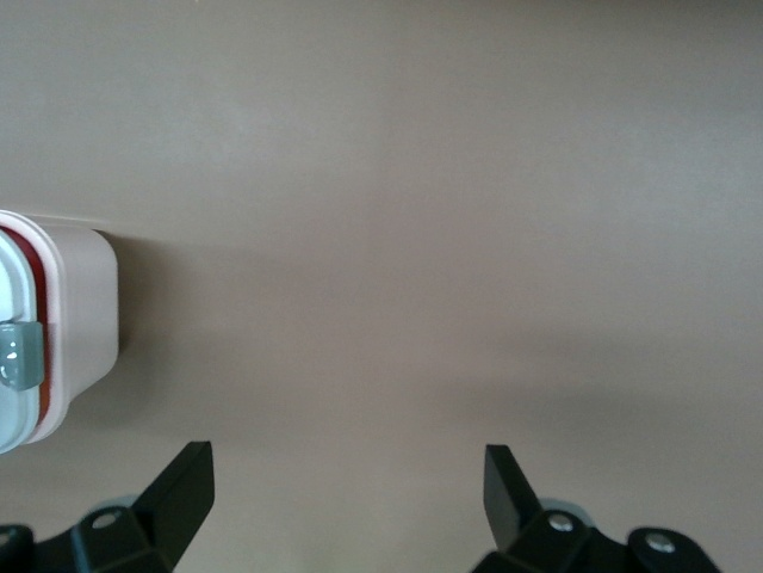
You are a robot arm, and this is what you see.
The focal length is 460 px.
- fingertips → the lid: 16.0 inches
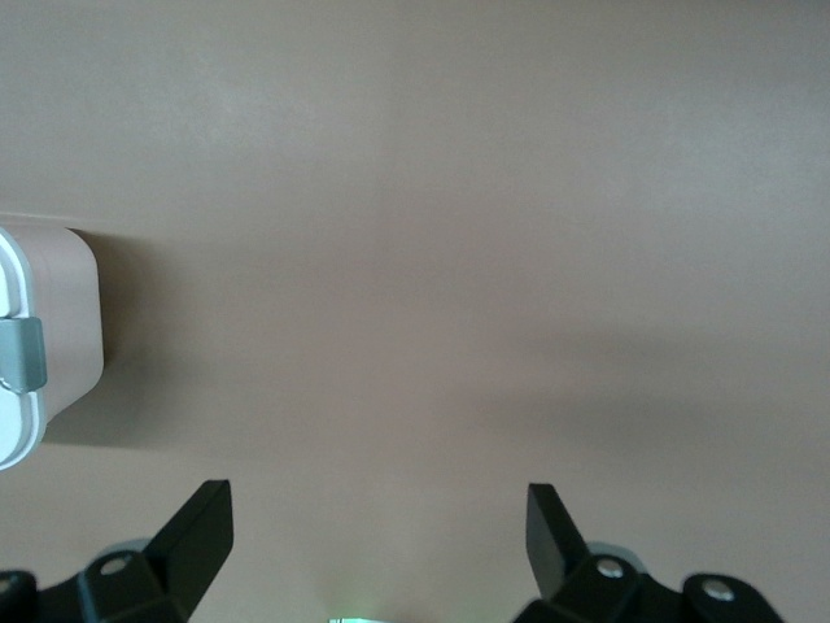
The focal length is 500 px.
- fingertips → the lid at (21, 330): 15.9 inches
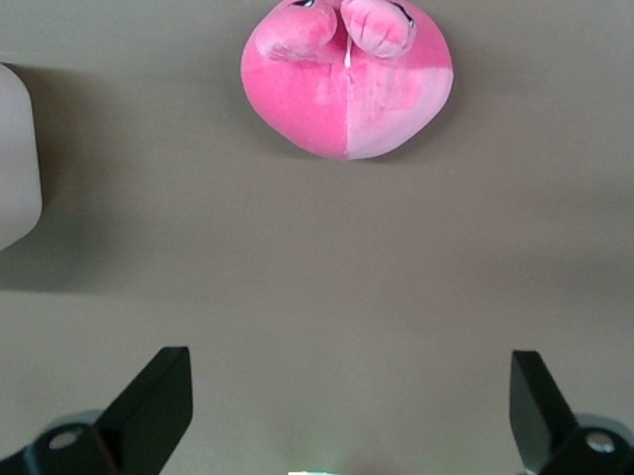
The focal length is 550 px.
- fingertips → the toy at (347, 65): 11.1 inches
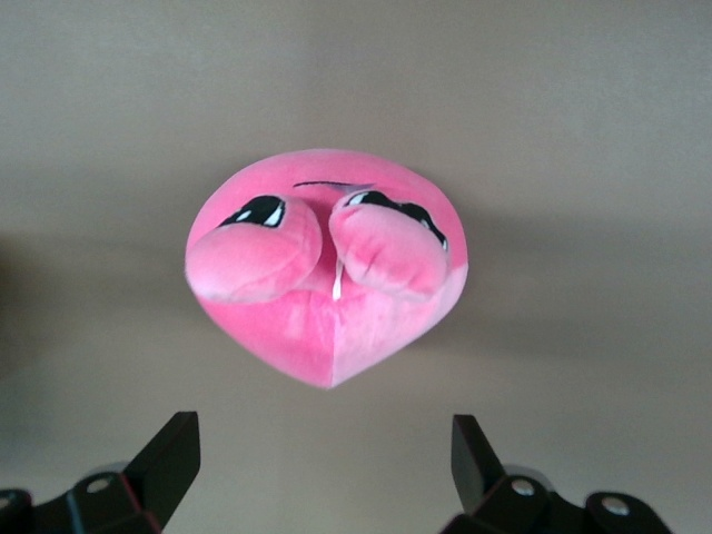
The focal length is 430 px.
- fingertips → the toy at (327, 255): 3.0 inches
